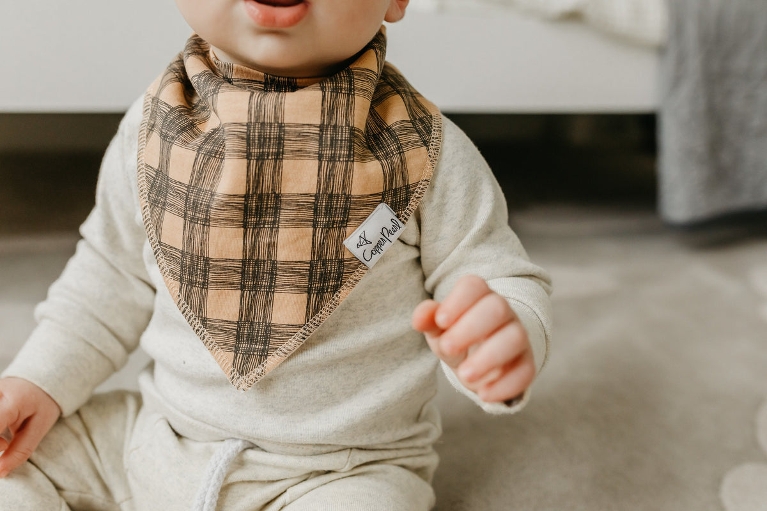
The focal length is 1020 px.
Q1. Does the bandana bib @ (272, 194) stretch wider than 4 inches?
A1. Yes

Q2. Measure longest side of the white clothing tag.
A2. 1.5 inches

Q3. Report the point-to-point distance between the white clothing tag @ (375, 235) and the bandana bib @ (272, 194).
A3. 2.7 inches

